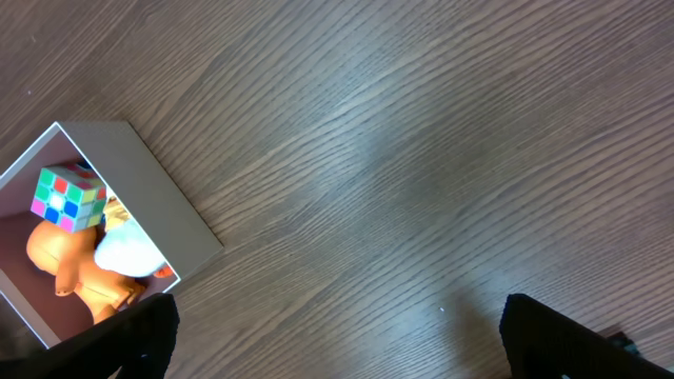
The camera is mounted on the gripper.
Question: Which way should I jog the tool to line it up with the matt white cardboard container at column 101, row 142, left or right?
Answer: Left.

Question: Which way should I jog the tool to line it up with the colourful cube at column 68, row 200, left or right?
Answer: Left.

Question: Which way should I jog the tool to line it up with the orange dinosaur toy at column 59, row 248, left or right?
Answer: Left.

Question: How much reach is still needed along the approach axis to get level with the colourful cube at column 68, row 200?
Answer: 25.8 cm.

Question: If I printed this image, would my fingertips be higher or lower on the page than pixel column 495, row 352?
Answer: Higher.

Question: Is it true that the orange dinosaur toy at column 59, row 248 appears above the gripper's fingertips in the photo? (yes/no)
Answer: Yes.

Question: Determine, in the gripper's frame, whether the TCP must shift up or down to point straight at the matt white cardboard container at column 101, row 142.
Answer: Down.

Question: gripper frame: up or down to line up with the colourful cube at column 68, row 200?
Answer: Down.

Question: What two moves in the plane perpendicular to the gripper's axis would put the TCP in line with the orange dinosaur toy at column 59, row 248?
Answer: Left: 31.6 cm, down: 15.3 cm.

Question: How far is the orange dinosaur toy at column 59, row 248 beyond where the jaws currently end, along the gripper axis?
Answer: 24.9 cm.

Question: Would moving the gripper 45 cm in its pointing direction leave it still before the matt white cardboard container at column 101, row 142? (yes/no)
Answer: No.

